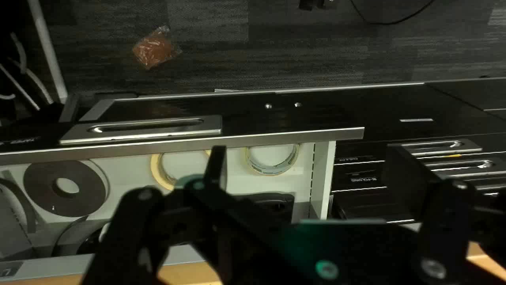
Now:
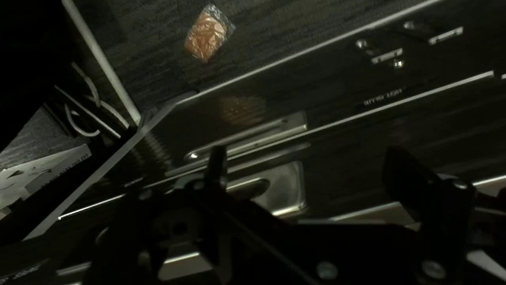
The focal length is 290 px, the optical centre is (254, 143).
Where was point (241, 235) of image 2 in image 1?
on the gripper
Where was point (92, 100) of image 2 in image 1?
[17, 65]
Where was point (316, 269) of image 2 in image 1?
on the gripper
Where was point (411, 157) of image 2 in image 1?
on the gripper
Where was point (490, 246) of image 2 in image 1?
on the gripper
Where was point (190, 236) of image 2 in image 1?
on the gripper
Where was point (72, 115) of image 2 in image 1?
out of view
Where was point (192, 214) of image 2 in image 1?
on the gripper
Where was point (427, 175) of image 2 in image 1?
on the gripper
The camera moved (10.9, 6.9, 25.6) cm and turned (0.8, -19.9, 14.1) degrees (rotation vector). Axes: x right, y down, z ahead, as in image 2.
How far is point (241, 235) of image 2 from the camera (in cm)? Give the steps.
Match in image 1: it moves with the camera, so can't triangulate
Estimated depth ≈ 8.7 cm
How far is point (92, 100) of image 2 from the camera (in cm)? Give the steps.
Match in image 1: (17, 65)
Lens distortion: small
Without the rotation = (17, 65) rotated by (-0.8, 19.9, -14.1) degrees = (143, 121)
Shift in x = 143 − 92 = 51 px
Pixels from centre = 143 − 254 = -111 px
Depth = (focal length × move right − pixels from centre × move ahead) / shift = (290 × 10.9 − (-111) × 25.6) / 51 = (3161 − (-2841.6)) / 51 = 6002.6 / 51 = 117.7 cm
